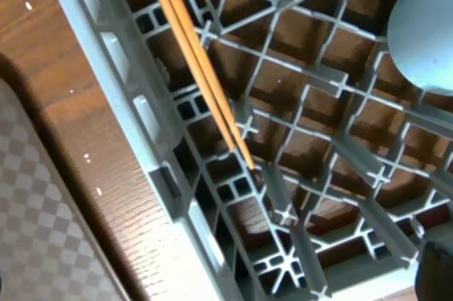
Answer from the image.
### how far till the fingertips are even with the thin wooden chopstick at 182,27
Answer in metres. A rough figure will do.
0.21 metres

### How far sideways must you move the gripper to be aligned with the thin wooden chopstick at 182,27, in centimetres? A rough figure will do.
left 1 centimetre

